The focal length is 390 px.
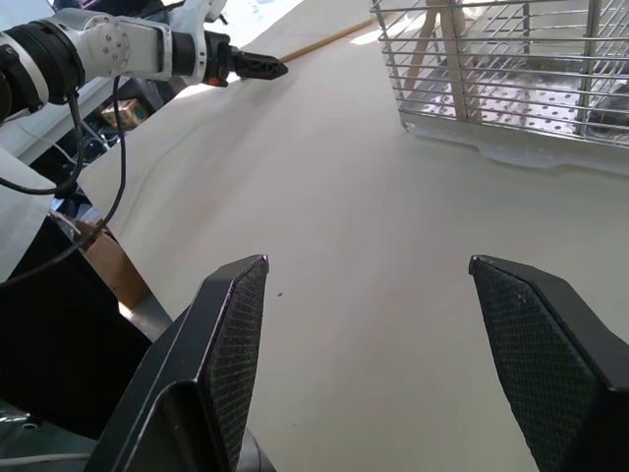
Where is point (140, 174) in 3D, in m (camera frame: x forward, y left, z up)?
(0.514, 0.227, 0.083)

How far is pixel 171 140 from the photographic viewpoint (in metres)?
0.54

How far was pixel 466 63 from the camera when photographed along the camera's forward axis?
26.4cm

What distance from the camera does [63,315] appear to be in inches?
23.62

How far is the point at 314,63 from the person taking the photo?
51.5 cm

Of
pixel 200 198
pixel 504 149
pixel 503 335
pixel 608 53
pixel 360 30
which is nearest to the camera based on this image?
pixel 503 335

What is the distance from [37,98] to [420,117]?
338mm

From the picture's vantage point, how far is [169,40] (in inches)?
17.18

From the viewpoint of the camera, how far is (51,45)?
34.1 centimetres

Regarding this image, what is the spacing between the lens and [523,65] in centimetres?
26.2

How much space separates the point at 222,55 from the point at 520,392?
0.51 meters

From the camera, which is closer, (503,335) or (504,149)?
(503,335)

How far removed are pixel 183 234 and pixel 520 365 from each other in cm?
35.4

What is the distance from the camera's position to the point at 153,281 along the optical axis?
1.175 feet

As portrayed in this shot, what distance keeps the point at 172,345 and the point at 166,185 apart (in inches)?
17.17

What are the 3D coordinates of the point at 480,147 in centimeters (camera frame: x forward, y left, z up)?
(29.0, -12.8, 6.7)

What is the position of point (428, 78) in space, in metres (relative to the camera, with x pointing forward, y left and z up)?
(0.287, -0.088, 0.118)

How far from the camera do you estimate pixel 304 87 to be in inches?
19.05

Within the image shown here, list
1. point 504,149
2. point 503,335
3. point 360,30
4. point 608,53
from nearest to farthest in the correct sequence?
point 503,335 → point 608,53 → point 504,149 → point 360,30

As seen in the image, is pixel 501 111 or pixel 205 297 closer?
pixel 205 297

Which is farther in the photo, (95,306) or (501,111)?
(95,306)

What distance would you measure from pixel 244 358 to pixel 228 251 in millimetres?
270

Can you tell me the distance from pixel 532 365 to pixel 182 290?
0.30 meters
